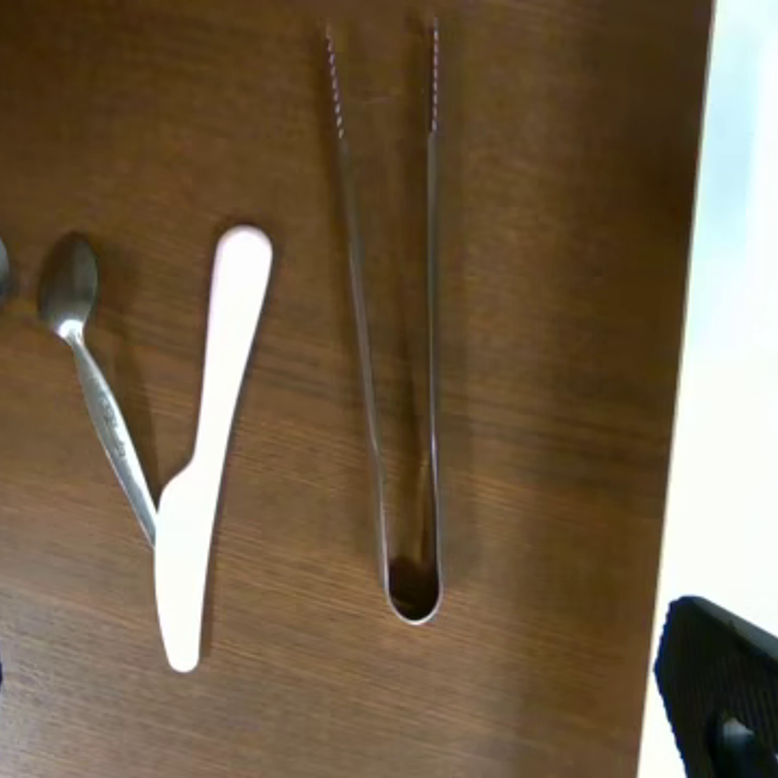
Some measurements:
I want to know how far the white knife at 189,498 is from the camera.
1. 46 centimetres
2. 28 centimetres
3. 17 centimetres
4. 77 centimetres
2

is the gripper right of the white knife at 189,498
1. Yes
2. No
1

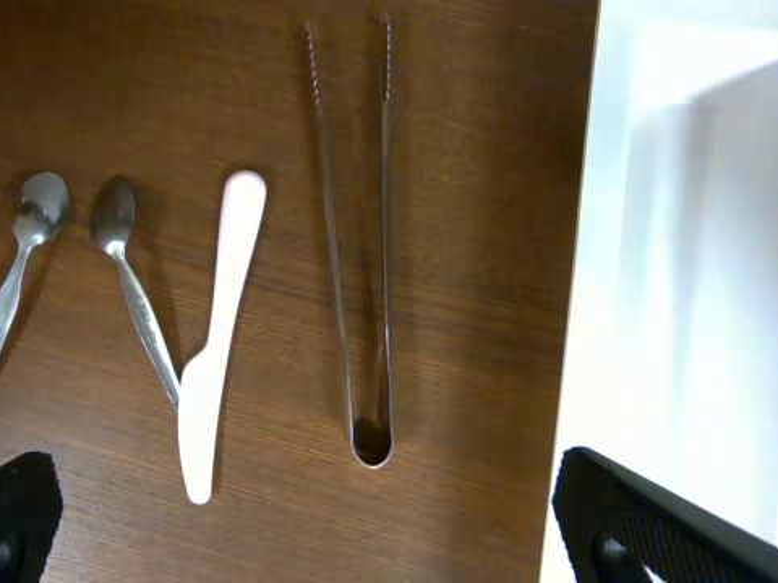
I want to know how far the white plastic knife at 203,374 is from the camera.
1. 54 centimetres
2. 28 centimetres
2

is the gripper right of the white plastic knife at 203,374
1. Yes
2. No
1

